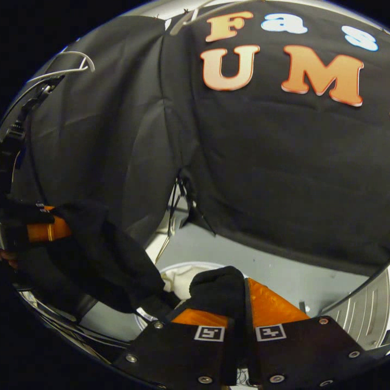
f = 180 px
<question>Work out how far the point at (272, 244) is from the camera's viewpoint. No need to be exact.</question>
<answer>Roughly 0.98 m.</answer>
<question>Would you say the point at (335, 172) lies more than 0.3 m from where the camera is?</question>
<answer>Yes.</answer>
<question>Determine whether the point at (199, 190) or the point at (289, 87) is closer to the camera.</question>
<answer>The point at (289, 87).</answer>
<question>Estimate depth: the point at (285, 156). No need to be exact.</question>
<answer>Roughly 0.74 m.</answer>
<question>How far is the point at (272, 244) located from the point at (289, 87)? No need to be exact.</question>
<answer>Roughly 1.03 m.</answer>
